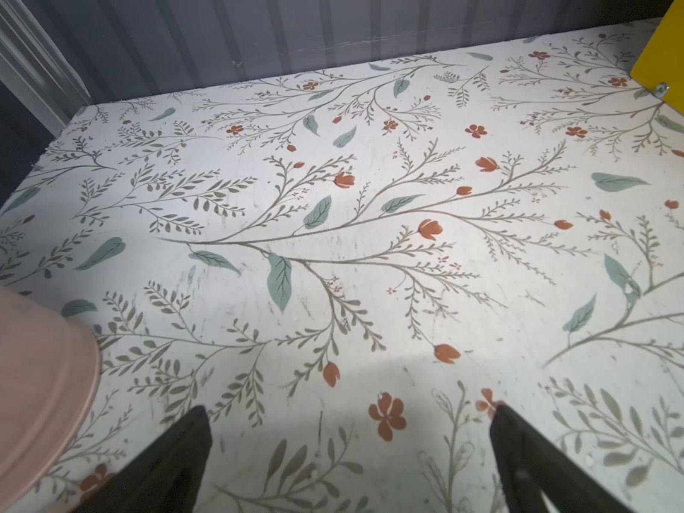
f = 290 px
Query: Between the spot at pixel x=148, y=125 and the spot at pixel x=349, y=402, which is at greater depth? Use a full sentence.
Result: For the spot at pixel x=148, y=125 versus the spot at pixel x=349, y=402, the deeper object is the spot at pixel x=148, y=125.
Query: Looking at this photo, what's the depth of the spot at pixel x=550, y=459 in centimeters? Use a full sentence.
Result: Relative to the camera, the spot at pixel x=550, y=459 sits at a depth of 6.8 centimeters.
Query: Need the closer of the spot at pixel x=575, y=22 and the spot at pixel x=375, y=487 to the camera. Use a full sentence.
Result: Weighing the spot at pixel x=575, y=22 against the spot at pixel x=375, y=487 for camera distance, the nearer is the spot at pixel x=375, y=487.
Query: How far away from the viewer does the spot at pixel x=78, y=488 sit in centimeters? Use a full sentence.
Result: Relative to the camera, the spot at pixel x=78, y=488 sits at a depth of 12.5 centimeters.
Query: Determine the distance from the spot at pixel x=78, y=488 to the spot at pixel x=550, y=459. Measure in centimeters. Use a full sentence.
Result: The 3D distance between the spot at pixel x=78, y=488 and the spot at pixel x=550, y=459 comes to 17.8 centimeters.
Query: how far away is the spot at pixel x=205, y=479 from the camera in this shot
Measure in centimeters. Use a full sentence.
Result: The estimated depth of the spot at pixel x=205, y=479 from the camera is 12.1 centimeters.
